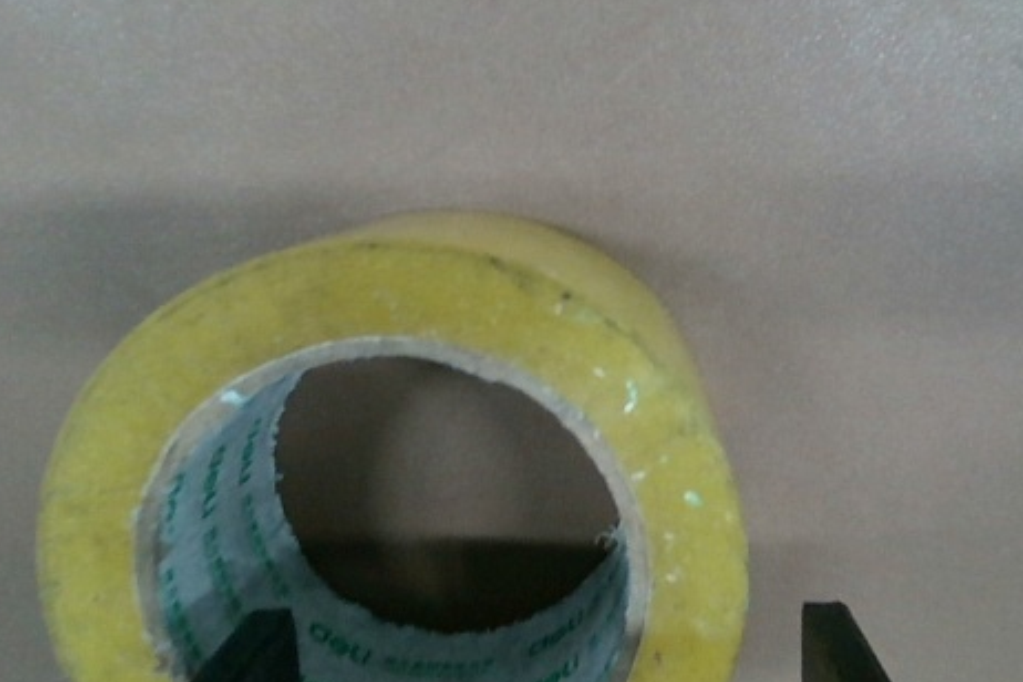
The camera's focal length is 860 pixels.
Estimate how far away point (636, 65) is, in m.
0.15
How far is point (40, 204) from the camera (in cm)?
16.2
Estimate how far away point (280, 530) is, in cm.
16.9
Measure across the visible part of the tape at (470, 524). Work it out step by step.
Physical size ≈ 10.2 cm
Edges: (40, 524), (740, 524)
Size in pixels = 740 - 40 = 700 px
